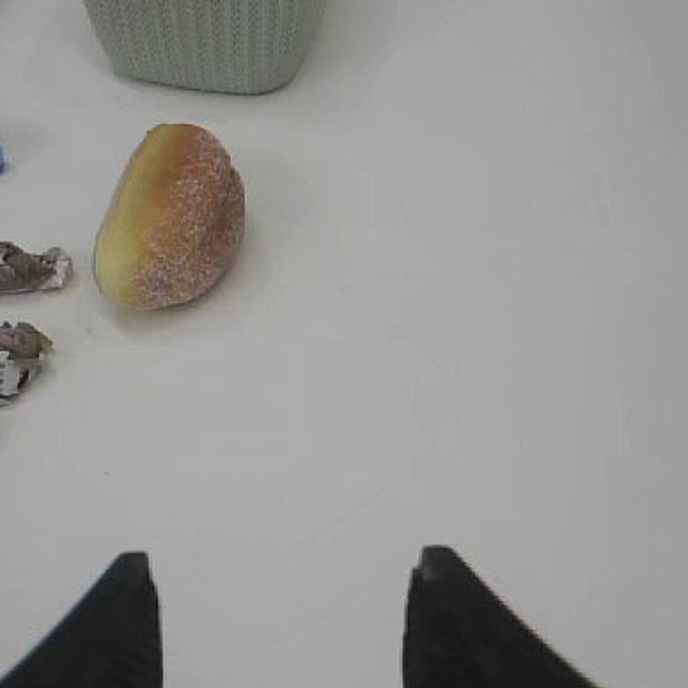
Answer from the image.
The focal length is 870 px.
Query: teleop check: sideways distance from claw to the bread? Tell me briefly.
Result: That's 4.4 centimeters left.
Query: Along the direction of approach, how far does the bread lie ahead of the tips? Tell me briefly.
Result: About 30.3 centimeters.
